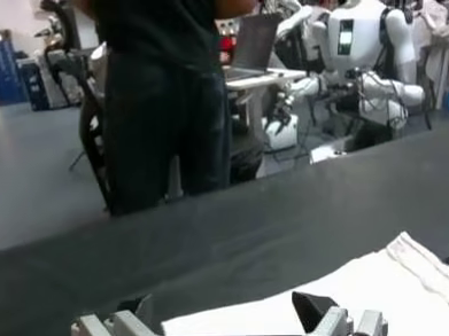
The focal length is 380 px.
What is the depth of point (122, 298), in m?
0.418
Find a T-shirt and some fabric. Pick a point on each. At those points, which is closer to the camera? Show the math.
T-shirt: at (164, 30), depth ~ 96.9 cm
Fabric: at (167, 106), depth ~ 107.0 cm
Compare the depths: 96.9 < 107.0
Closer: T-shirt
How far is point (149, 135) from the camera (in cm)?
109.6
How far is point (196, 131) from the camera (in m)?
1.156
